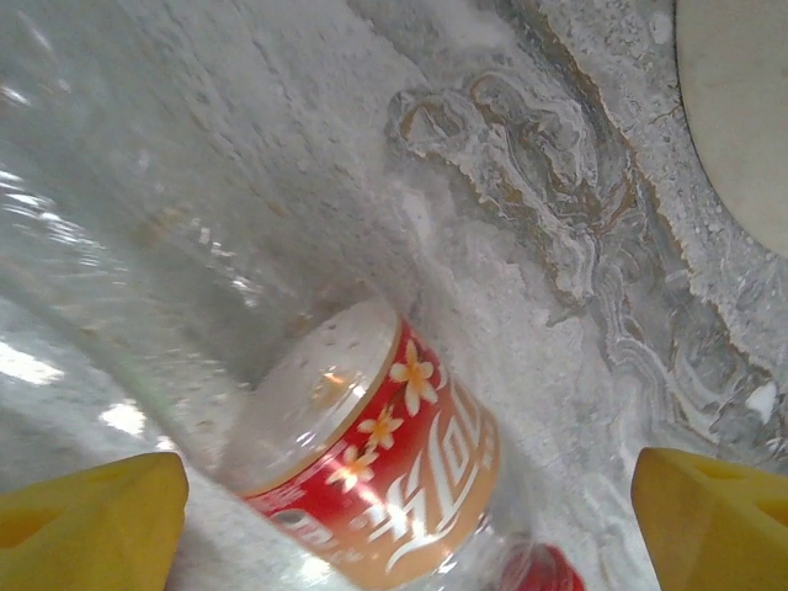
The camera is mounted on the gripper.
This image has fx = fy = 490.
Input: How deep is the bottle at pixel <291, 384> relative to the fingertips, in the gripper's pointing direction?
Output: The bottle at pixel <291, 384>: 32 millimeters.
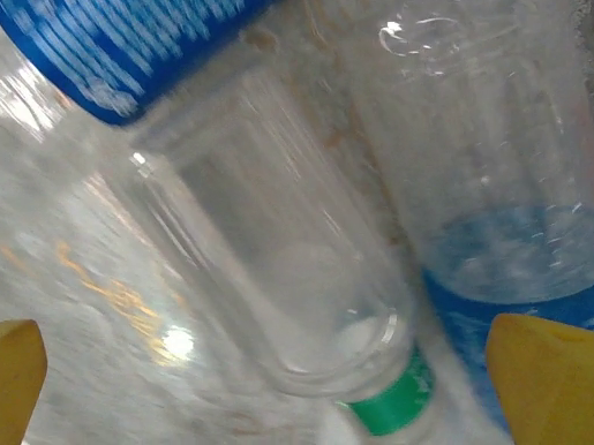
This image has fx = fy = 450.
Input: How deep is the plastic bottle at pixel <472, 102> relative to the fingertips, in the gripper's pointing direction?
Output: The plastic bottle at pixel <472, 102>: 102 millimeters.
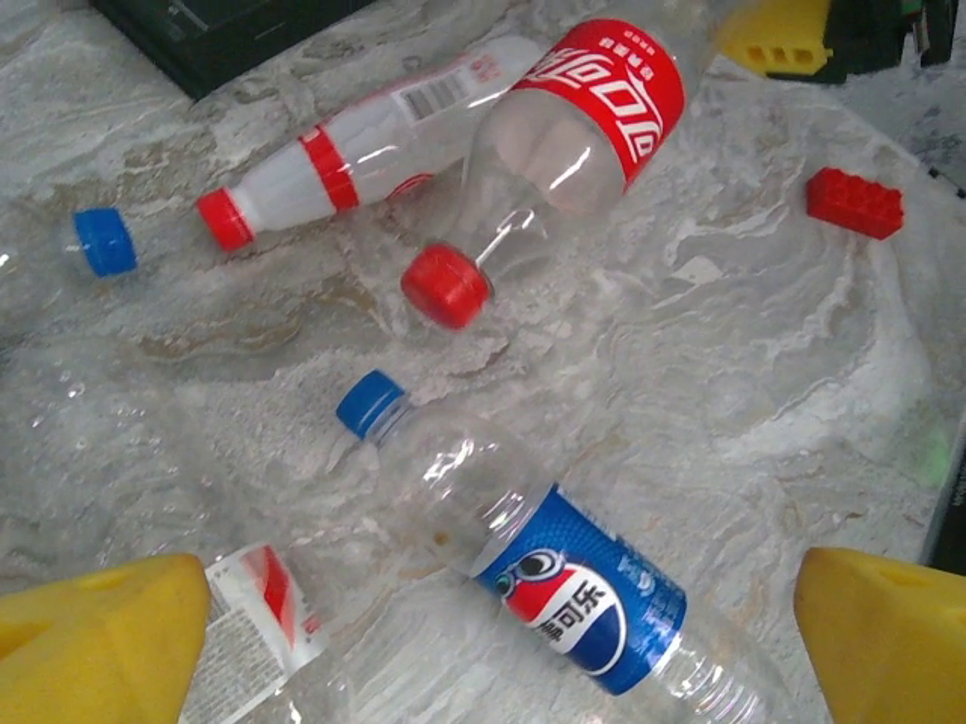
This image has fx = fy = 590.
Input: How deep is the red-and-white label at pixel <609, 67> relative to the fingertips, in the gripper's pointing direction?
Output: The red-and-white label at pixel <609, 67>: 171 millimeters.
